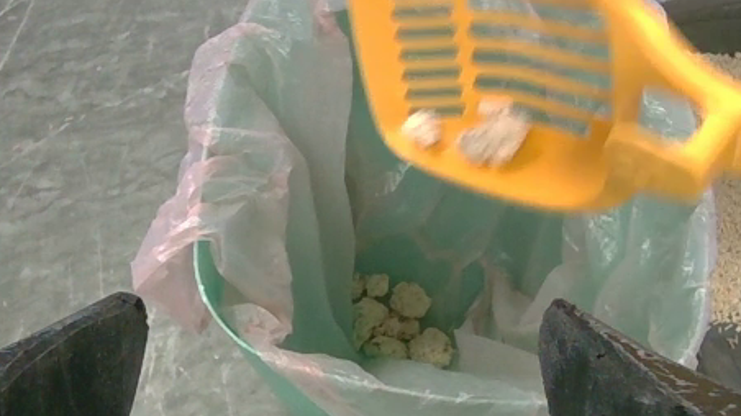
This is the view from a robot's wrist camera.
What is the Euclidean distance from the gripper fingertips to the scoop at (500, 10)? Use meters.
Approx. 0.132 m
